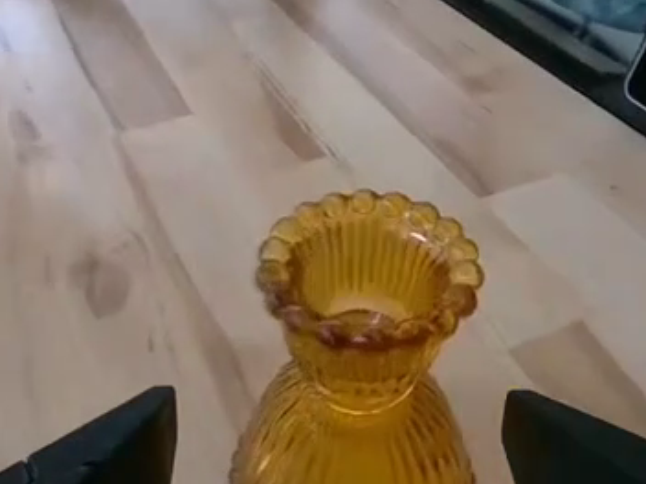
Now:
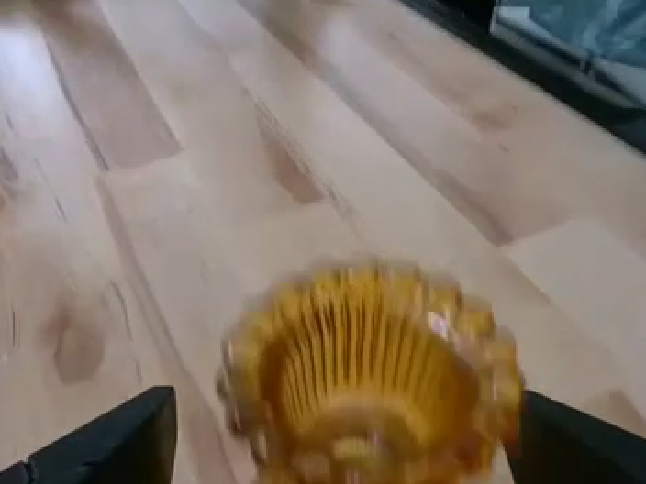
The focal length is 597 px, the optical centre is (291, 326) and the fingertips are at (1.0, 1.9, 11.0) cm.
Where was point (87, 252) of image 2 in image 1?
[108, 202]
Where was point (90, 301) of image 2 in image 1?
[115, 247]
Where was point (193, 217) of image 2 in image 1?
[205, 172]
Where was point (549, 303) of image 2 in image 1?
[527, 249]
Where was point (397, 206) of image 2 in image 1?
[391, 161]
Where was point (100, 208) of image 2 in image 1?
[117, 163]
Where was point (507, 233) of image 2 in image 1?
[489, 186]
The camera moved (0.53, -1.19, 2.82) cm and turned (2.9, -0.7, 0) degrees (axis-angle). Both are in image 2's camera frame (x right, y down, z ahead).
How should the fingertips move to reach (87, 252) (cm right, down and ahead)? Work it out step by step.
In image 1: (108, 202)
Lens distortion: small
Corrected for the turn = (108, 202) rotated by (-2.9, 0.7, 0) degrees = (118, 234)
Shift in x = 118 - 87 = 31 px
Pixels from centre = 118 - 291 = -173 px
Depth = (focal length × move right - pixels from centre × move ahead) / shift = (597 × 0.53 - (-173) × 2.82) / 31 = (316.41 - (-487.86)) / 31 = 804.27 / 31 = 25.9 cm
Right of the camera = (x - centre x) × depth / focal length = (87 - 291) × 25.9 / 597 = -8.9 cm
Down from the camera = (y - centre y) × depth / focal length = (252 - 326) × 25.9 / 597 = -3.2 cm
From the fingertips = (right, down, depth) - fingertips = (-8.9, -3.2, 25.9) - (1.0, 1.9, 11.0) = (-9.9, -5.1, 14.9) cm
Is that point where the fingertips would close? no
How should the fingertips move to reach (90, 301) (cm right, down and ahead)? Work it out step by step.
In image 1: (115, 247)
Lens distortion: small
Corrected for the turn = (115, 247) rotated by (-2.9, 0.7, 0) degrees = (124, 278)
Shift in x = 124 - 90 = 34 px
Pixels from centre = 124 - 291 = -167 px
Depth = (focal length × move right - pixels from centre × move ahead) / shift = (597 × 0.53 - (-167) × 2.82) / 34 = (316.41 - (-470.94)) / 34 = 787.35 / 34 = 23.2 cm
Right of the camera = (x - centre x) × depth / focal length = (90 - 291) × 23.2 / 597 = -7.8 cm
Down from the camera = (y - centre y) × depth / focal length = (301 - 326) × 23.2 / 597 = -1.0 cm
From the fingertips = (right, down, depth) - fingertips = (-7.8, -1.0, 23.2) - (1.0, 1.9, 11.0) = (-8.8, -2.9, 12.2) cm
Is that point where the fingertips would close? no
